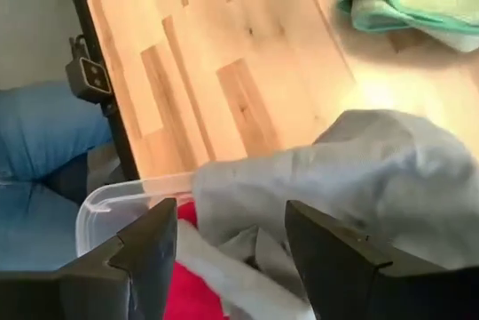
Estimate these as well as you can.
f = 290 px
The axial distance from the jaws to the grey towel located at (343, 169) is 5.0 cm.
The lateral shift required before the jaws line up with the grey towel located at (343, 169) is 6.5 cm right.
